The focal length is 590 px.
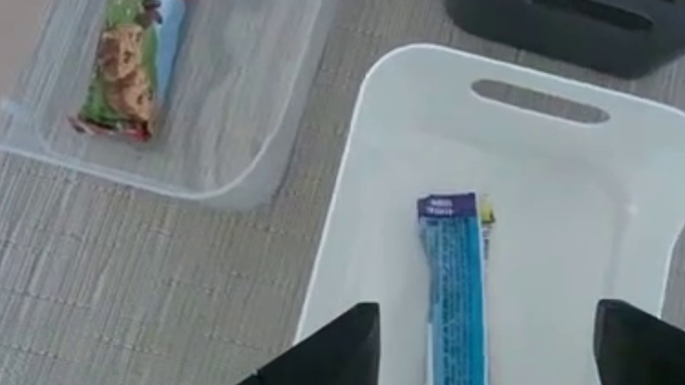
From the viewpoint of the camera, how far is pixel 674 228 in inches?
8.86

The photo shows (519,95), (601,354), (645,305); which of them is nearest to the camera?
(601,354)

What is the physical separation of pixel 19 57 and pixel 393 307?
0.222m

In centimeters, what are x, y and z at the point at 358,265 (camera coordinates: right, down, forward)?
(0.8, 3.5, 28.4)

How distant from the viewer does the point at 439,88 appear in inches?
9.82

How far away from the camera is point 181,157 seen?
301 mm

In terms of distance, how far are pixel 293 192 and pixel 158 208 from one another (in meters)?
0.065

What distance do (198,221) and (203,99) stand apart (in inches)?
2.42

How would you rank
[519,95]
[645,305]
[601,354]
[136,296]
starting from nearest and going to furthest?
[601,354] → [645,305] → [519,95] → [136,296]

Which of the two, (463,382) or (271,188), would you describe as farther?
(271,188)

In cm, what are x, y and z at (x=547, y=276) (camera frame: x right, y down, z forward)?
(10.0, 4.1, 27.8)

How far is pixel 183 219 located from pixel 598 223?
8.03 inches

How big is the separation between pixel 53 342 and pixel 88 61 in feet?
0.450

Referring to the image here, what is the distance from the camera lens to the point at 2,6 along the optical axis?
321 millimetres

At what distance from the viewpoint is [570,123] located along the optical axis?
24.7cm

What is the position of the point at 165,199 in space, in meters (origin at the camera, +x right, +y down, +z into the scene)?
(-0.084, 0.004, 0.298)

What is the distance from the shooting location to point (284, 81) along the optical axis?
1.010ft

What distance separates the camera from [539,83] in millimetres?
224

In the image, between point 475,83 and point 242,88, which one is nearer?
point 475,83

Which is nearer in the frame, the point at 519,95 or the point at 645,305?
the point at 645,305

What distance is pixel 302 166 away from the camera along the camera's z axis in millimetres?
298

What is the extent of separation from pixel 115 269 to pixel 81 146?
63 mm

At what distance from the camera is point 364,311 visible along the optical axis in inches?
3.96
